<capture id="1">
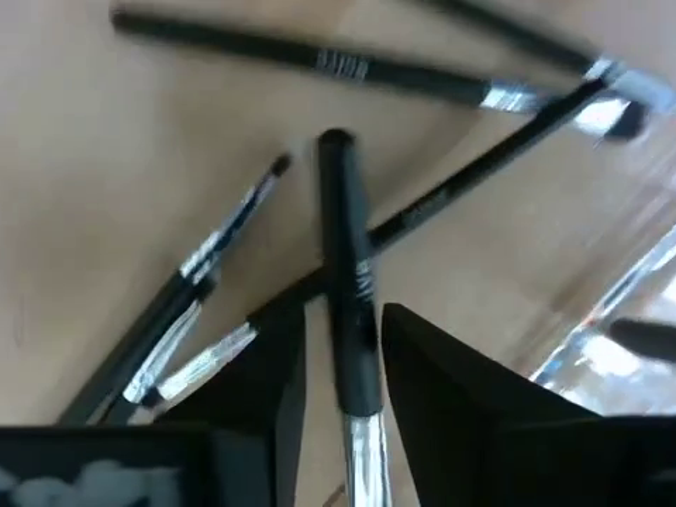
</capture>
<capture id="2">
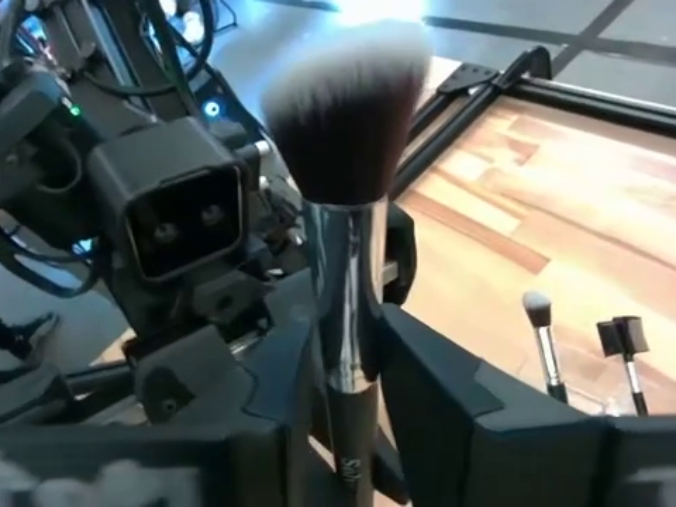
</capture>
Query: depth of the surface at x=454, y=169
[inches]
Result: ~23.2 inches.
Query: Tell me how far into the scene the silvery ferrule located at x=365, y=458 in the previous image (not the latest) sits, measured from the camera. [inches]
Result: ~4.3 inches.
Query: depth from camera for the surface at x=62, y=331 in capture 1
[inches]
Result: ~4.2 inches.
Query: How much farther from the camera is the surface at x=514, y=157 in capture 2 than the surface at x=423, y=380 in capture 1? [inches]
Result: 18.9 inches.
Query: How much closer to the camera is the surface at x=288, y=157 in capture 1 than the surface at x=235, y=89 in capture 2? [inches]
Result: 107.8 inches.
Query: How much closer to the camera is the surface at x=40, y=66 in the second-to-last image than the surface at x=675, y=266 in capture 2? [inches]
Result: 12.9 inches.
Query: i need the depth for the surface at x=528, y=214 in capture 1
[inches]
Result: ~5.2 inches.
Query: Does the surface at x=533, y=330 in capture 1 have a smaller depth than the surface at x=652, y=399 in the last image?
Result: Yes.
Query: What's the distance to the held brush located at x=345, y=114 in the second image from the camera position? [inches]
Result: ~2.4 inches.
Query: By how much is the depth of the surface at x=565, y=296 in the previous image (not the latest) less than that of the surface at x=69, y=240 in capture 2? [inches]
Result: 1.9 inches.
